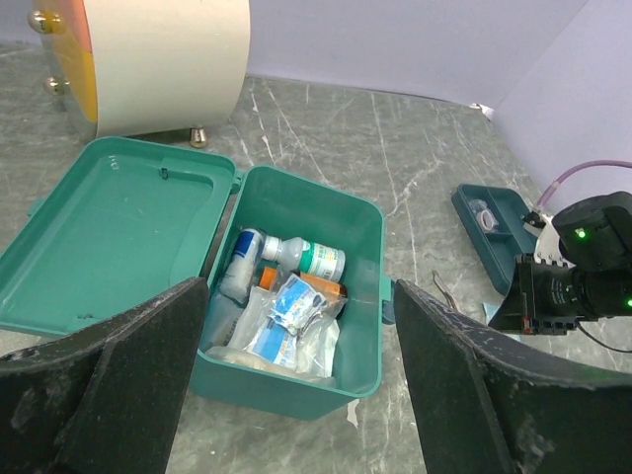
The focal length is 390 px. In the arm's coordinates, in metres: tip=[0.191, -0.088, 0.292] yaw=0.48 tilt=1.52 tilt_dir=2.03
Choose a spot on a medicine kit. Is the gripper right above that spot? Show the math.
Medicine kit: pixel (123, 229)
Spot straight below the gripper: (209, 429)
Error right in the picture ≈ -0.117 m
Error up in the picture ≈ 0.148 m
Picture right, in the arm's axes = (cos(yaw), sin(yaw)) = (cos(0.48), sin(0.48)) = (0.887, 0.462)
Picture up, in the arm's axes = (-sin(yaw), cos(yaw)) = (-0.462, 0.887)
Move = error right · picture right + error up · picture up = -0.117 · (0.887, 0.462) + 0.148 · (-0.462, 0.887) = (-0.172, 0.077) m
Goal = tip + move = (0.191, -0.088) + (-0.172, 0.077) = (0.019, -0.011) m
Distance to move = √((-0.172)² + 0.077²) = 0.188 m
Lined up (within 0.02 m)? 0.188 ≥ 0.02, so no
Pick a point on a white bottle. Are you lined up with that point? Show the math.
White bottle: pixel (294, 254)
Spot straight below the gripper: (209, 429)
Error right in the picture ≈ 0.061 m
Error up in the picture ≈ 0.187 m
Picture right, in the arm's axes = (cos(yaw), sin(yaw)) = (cos(0.48), sin(0.48)) = (0.887, 0.462)
Picture up, in the arm's axes = (-sin(yaw), cos(yaw)) = (-0.462, 0.887)
Move = error right · picture right + error up · picture up = 0.061 · (0.887, 0.462) + 0.187 · (-0.462, 0.887) = (-0.032, 0.194) m
Goal = tip + move = (0.191, -0.088) + (-0.032, 0.194) = (0.159, 0.106) m
Distance to move = √((-0.032)² + 0.194²) = 0.197 m
Lined up (within 0.02 m)? 0.197 ≥ 0.02, so no
